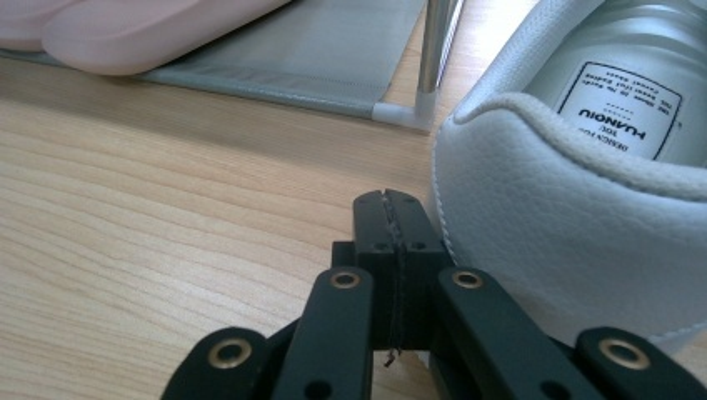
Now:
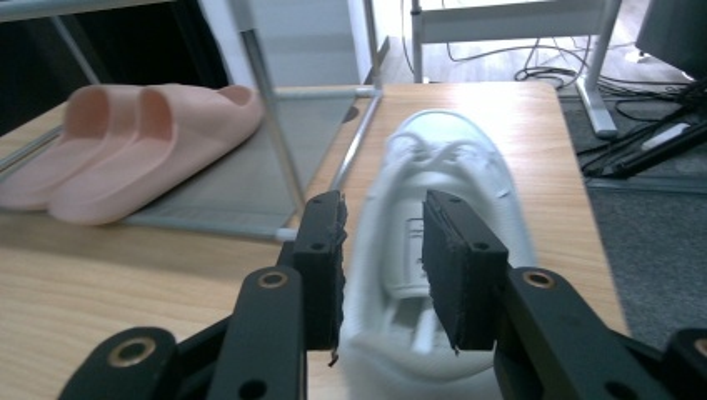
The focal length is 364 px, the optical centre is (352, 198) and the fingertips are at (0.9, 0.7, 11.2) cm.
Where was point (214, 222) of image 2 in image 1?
[277, 88]
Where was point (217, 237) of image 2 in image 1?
[284, 108]
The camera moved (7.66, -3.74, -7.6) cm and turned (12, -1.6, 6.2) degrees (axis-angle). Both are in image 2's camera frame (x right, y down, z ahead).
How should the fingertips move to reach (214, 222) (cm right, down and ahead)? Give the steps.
In image 1: (277, 88)
Lens distortion: small
Without the rotation = (277, 88) rotated by (-12, 1.6, -6.2) degrees = (283, 175)
Disparity in x = 283 - 214 = 69 px
Pixels from centre = 283 - 352 = -69 px
Depth = (focal length * move right - pixels from centre * move ahead) / disparity = (364 * 7.66 - (-69) * (-7.6)) / 69 = (2788.24 - 524.4) / 69 = 2263.84 / 69 = 32.8 cm
Right of the camera = (x - centre x) * depth / focal length = (214 - 352) * 32.8 / 364 = -12.4 cm
Down from the camera = (y - centre y) * depth / focal length = (222 - 198) * 32.8 / 364 = 2.2 cm
From the fingertips = (right, down, depth) - fingertips = (-12.4, 2.2, 32.8) - (0.9, 0.7, 11.2) = (-13.3, 1.5, 21.6) cm
Between the fingers? no
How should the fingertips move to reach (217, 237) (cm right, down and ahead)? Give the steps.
In image 1: (284, 108)
Lens distortion: small
Without the rotation = (284, 108) rotated by (-12, 1.6, -6.2) degrees = (291, 193)
Disparity in x = 291 - 217 = 74 px
Pixels from centre = 291 - 352 = -61 px
Depth = (focal length * move right - pixels from centre * move ahead) / disparity = (364 * 7.66 - (-61) * (-7.6)) / 74 = (2788.24 - 463.6) / 74 = 2324.64 / 74 = 31.4 cm
Right of the camera = (x - centre x) * depth / focal length = (217 - 352) * 31.4 / 364 = -11.6 cm
Down from the camera = (y - centre y) * depth / focal length = (237 - 198) * 31.4 / 364 = 3.4 cm
From the fingertips = (right, down, depth) - fingertips = (-11.6, 3.4, 31.4) - (0.9, 0.7, 11.2) = (-12.5, 2.7, 20.2) cm
Between the fingers? no
